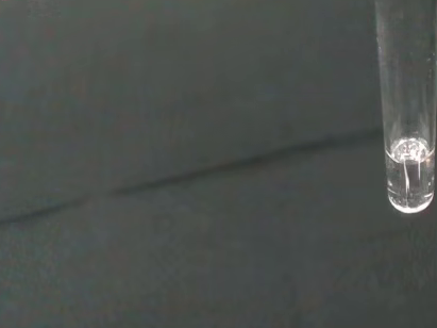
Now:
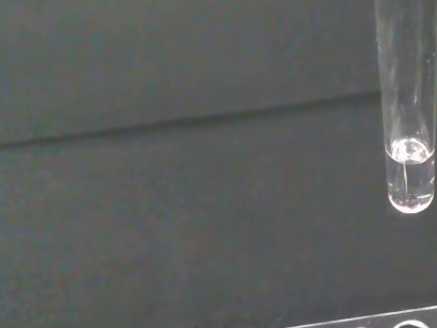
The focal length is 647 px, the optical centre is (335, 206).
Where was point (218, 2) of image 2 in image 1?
[322, 29]
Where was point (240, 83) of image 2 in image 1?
[353, 105]
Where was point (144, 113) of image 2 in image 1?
[265, 145]
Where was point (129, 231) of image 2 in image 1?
[265, 259]
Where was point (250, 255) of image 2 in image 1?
[382, 273]
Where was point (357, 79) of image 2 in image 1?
out of view
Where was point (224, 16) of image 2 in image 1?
[330, 42]
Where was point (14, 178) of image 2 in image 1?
[157, 218]
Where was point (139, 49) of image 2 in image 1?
[255, 84]
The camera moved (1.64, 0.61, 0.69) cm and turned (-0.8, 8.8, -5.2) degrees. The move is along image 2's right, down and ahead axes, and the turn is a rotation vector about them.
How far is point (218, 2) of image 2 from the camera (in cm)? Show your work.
In image 1: (322, 29)
Lens distortion: small
Corrected for the turn = (322, 29) rotated by (0.8, -8.8, 5.2) degrees = (238, 12)
Parallax in x = 238 - 218 = 20 px
Pixels from centre = 238 - 335 = -97 px
Depth = (focal length * move right - pixels from centre * move ahead) / parallax = (647 * 1.64 - (-97) * 0.69) / 20 = (1061.08 - (-66.93)) / 20 = 1128.01 / 20 = 56.4 cm
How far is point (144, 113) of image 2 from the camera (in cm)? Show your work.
In image 1: (265, 145)
Lens distortion: small
Corrected for the turn = (265, 145) rotated by (0.8, -8.8, 5.2) degrees = (168, 123)
Parallax in x = 168 - 144 = 24 px
Pixels from centre = 168 - 335 = -167 px
Depth = (focal length * move right - pixels from centre * move ahead) / parallax = (647 * 1.64 - (-167) * 0.69) / 24 = (1061.08 - (-115.23)) / 24 = 1176.31 / 24 = 49.0 cm
